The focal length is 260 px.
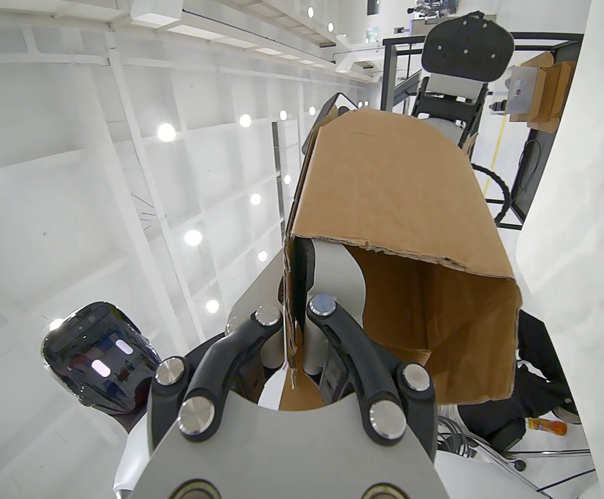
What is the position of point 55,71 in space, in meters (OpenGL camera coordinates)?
(-2.590, 1.857, -2.414)

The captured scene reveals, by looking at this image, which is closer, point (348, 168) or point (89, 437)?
point (348, 168)

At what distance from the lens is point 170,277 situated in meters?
3.658

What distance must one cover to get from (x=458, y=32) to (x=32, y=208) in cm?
356.9

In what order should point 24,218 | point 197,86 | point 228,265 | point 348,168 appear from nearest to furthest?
1. point 348,168
2. point 24,218
3. point 197,86
4. point 228,265

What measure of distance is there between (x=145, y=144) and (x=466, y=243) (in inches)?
157.76

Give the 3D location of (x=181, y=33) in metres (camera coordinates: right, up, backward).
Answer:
(-1.636, 2.870, -3.176)

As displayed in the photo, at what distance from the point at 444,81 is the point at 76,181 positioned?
3.599 meters

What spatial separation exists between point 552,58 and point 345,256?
54.37 inches

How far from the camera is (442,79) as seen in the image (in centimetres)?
17.6

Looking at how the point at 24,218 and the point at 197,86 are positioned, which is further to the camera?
the point at 197,86

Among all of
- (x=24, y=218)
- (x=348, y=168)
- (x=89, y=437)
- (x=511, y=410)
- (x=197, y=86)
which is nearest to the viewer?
(x=348, y=168)

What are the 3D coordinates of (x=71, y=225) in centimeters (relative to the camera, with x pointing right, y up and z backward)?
(-248.6, 25.6, -266.3)

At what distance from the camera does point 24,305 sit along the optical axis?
2.400 metres

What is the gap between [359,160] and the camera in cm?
11.6

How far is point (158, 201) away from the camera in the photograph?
11.011 feet

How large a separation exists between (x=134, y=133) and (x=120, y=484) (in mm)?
3722

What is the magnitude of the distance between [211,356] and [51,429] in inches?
164.86

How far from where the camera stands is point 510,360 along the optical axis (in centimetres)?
11.4

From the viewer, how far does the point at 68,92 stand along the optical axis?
8.330ft

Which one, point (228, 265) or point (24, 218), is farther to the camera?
point (228, 265)

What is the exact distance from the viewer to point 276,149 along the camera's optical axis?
202.37 inches

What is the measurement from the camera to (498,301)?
0.121 meters
